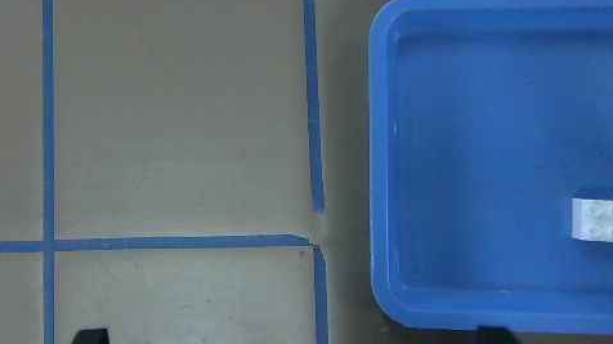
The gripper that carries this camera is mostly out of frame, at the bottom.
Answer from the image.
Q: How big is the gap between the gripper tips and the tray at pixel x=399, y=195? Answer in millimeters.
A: 360
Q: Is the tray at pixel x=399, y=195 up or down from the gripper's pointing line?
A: down
